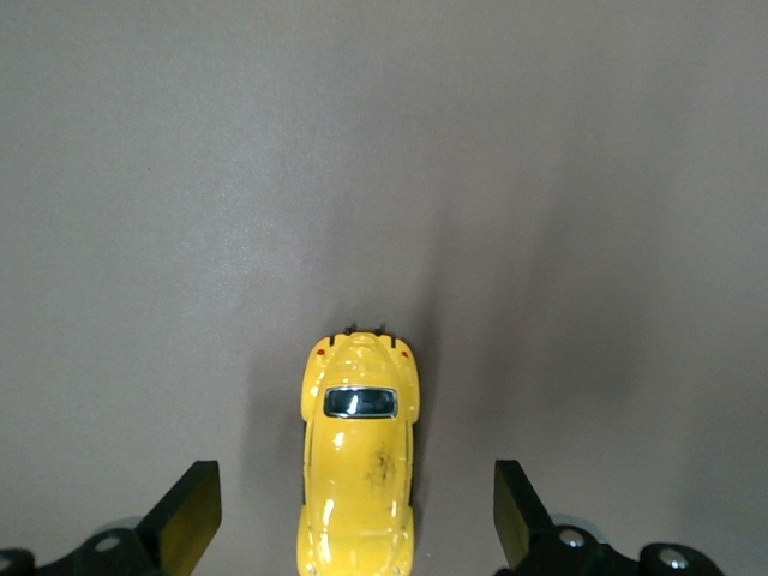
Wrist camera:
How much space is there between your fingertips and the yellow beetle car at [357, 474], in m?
0.007
